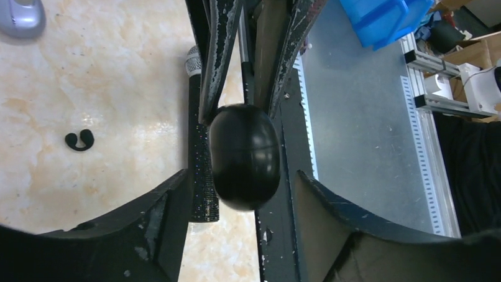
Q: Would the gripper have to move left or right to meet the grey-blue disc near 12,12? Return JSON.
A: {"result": "left"}
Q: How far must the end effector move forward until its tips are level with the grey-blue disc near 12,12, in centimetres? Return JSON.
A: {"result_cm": 18.9}
